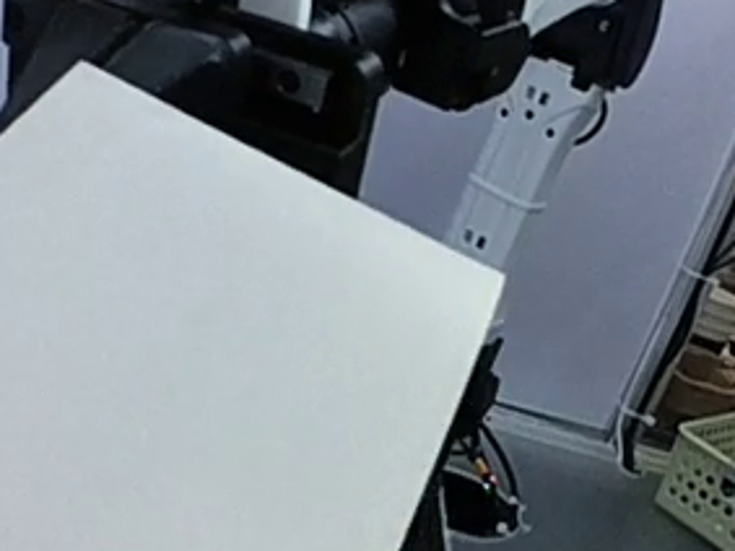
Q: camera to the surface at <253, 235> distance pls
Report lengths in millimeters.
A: I'd estimate 154 millimeters.
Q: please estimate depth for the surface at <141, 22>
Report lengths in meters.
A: I'd estimate 0.194 meters.
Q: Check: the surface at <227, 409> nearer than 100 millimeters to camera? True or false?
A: false
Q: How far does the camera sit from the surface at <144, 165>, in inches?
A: 6.3 inches, roughly.
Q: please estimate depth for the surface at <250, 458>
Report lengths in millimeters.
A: Around 122 millimeters.
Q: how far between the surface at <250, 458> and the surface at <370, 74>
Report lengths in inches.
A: I'd say 4.3 inches.
